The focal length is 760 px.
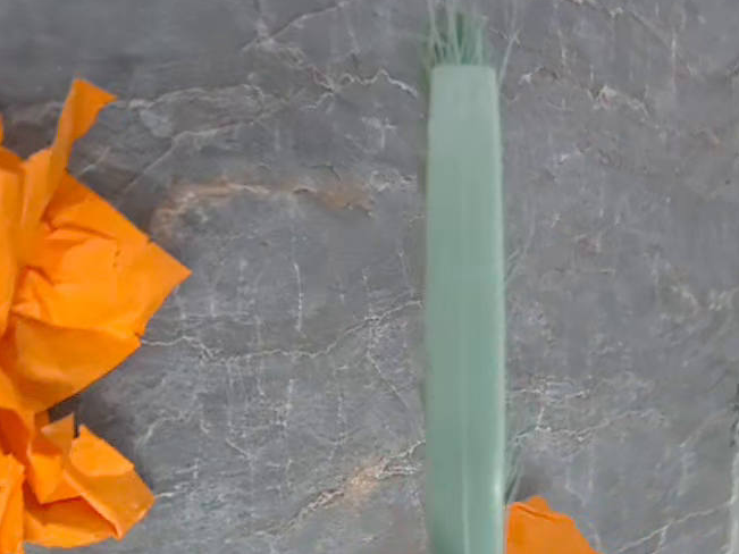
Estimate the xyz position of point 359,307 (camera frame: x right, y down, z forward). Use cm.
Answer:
(-0.2, 1.1, 28.5)

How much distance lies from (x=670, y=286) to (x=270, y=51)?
0.783 ft

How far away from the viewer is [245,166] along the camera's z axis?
26.3cm

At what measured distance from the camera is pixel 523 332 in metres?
0.330

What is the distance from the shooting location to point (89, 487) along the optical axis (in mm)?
222

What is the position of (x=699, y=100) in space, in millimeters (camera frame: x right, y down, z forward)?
(182, -90, 403)

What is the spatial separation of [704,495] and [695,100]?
20.6cm

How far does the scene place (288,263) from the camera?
0.271 meters

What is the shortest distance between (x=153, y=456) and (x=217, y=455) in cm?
2.0

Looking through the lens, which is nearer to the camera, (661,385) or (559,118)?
(559,118)

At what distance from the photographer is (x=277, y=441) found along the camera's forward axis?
0.267m

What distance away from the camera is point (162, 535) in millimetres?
247

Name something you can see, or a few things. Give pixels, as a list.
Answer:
- teal hand brush (464, 355)

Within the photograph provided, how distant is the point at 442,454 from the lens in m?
0.086

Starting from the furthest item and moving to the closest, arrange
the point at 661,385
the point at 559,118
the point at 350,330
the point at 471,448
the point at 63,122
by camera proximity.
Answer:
the point at 661,385 > the point at 559,118 > the point at 350,330 > the point at 63,122 > the point at 471,448

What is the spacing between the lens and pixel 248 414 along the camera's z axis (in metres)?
0.262

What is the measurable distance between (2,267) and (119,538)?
0.085m

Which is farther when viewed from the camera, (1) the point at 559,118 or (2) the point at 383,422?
(1) the point at 559,118
